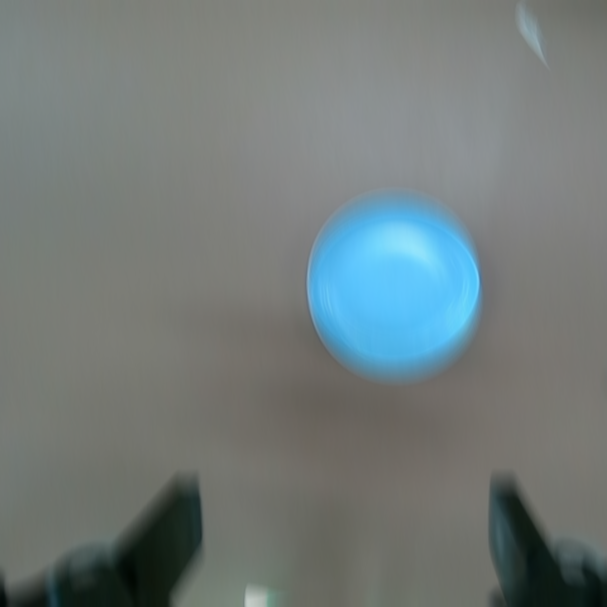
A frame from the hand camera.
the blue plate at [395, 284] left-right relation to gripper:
Right.
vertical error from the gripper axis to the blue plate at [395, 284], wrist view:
Up 5.4 cm.
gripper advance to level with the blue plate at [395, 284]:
42.1 cm.
